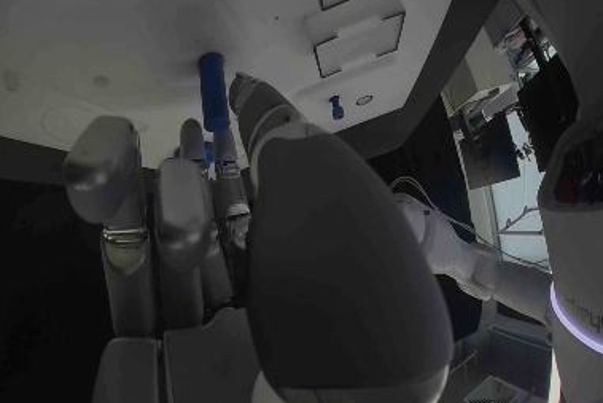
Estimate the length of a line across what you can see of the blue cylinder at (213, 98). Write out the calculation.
Real size: about 4.2 cm
Edges: (209, 53), (217, 130)
Size in the image = sqrt((217 - 209)^2 + (130 - 53)^2) = 77 px
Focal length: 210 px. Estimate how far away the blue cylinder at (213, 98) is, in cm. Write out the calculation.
Depth = focal length * real size / size in the image = 210 * 4.2 / 77 = 11.5 cm
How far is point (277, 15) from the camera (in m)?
0.125
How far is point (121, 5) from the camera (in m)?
0.076
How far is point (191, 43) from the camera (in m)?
0.114
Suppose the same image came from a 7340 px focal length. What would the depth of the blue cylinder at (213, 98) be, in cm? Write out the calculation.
Depth = focal length * real size / size in the image = 7340 * 4.2 / 77 = 400.4 cm
